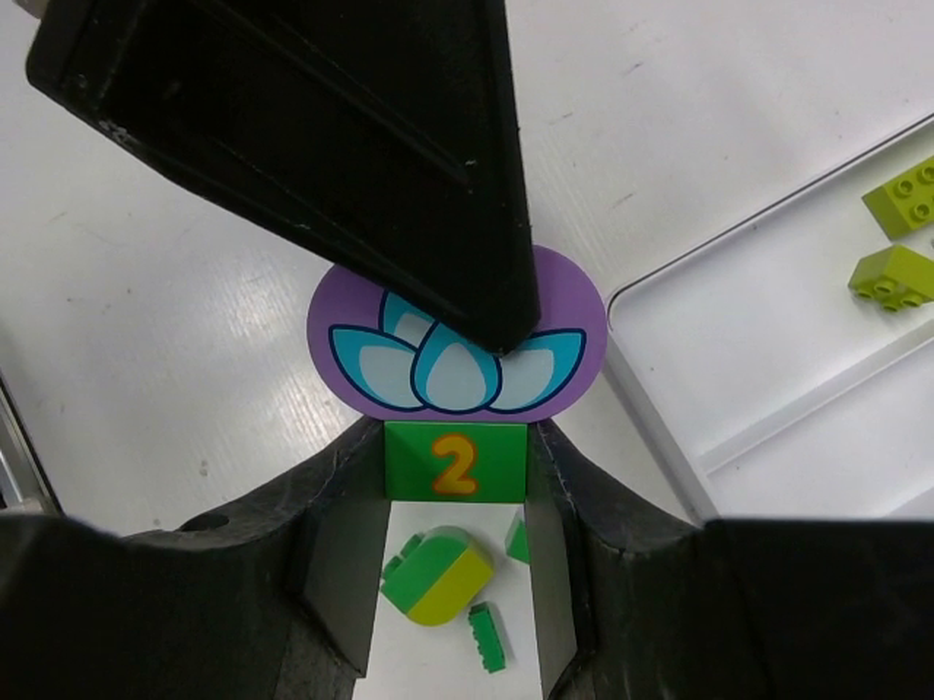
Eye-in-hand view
Question: If the arm drove the camera straight at either of the green-and-yellow lego at (893, 277) or the green brick at (469, 463) at the same speed, which would leave more time to stop before impact?
Answer: The green-and-yellow lego.

Question: Placing a thin print of this photo face down on a lightbox and looking down through the paper, which side would the white tray at (780, 394) appear on: right or left?
Answer: Left.

Question: From the camera's angle, does the green brick at (469, 463) head right if it's pushed at the green-and-yellow lego at (893, 277)?
Answer: Yes.

Question: Pushing the green-and-yellow lego at (893, 277) over toward the yellow-and-green brick at (432, 579): right or left, camera view?
Answer: Left.

